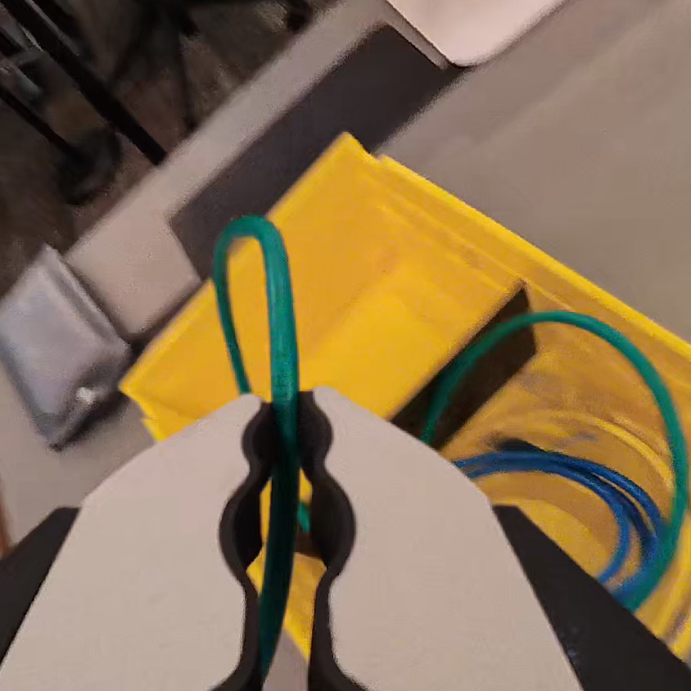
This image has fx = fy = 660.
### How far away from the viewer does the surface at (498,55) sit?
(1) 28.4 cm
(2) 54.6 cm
2

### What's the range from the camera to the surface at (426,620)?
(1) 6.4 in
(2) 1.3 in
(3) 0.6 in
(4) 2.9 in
4

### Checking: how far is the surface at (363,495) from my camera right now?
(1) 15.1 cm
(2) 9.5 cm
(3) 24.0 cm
2

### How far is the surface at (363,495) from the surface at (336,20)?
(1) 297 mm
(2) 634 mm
2

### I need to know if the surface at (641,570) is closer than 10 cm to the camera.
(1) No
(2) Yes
1

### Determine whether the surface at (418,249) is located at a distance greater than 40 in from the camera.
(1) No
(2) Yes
1

